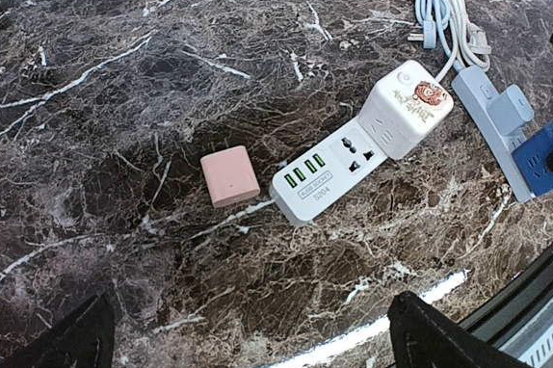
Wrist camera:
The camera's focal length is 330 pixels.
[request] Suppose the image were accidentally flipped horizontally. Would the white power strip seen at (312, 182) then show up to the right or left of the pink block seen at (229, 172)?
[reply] left
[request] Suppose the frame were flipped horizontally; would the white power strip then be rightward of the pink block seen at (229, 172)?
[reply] no
